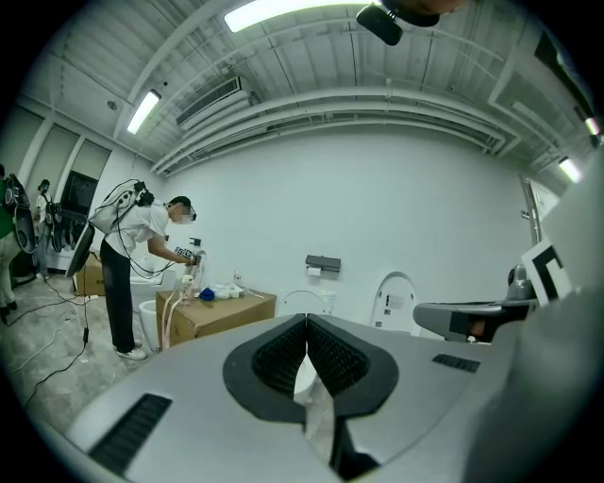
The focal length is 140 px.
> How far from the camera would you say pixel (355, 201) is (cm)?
121.7 cm
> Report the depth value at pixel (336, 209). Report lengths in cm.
125.6 cm
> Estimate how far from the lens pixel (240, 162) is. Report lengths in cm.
174.5 cm
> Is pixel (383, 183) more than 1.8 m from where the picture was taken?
no
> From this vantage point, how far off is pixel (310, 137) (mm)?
1476 mm
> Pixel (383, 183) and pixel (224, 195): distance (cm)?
189.7 cm
